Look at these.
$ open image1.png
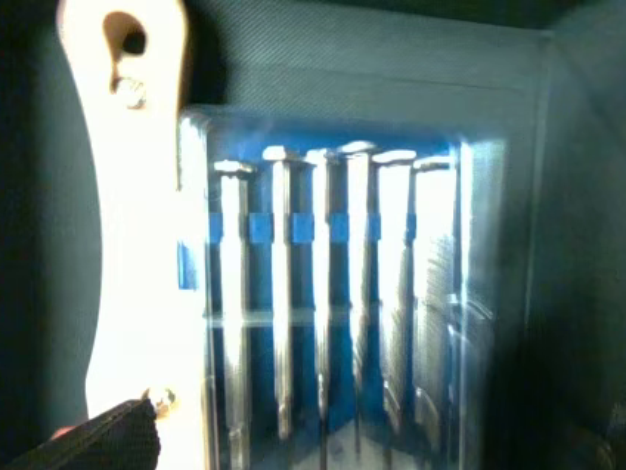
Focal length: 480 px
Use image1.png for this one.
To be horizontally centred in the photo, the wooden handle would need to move right.
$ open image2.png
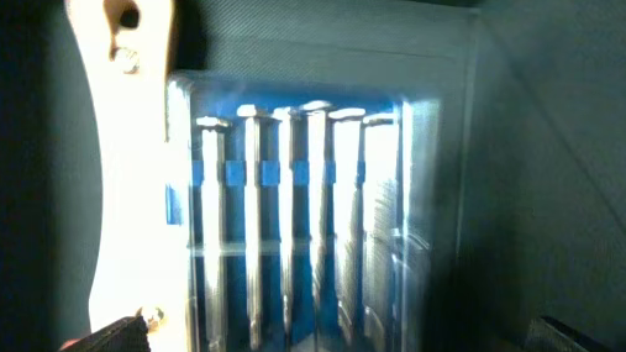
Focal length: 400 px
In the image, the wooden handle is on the left.
